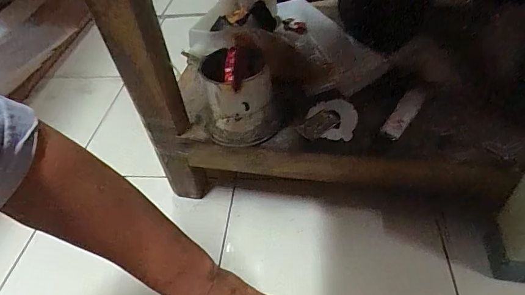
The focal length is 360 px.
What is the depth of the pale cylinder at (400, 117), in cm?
45.9
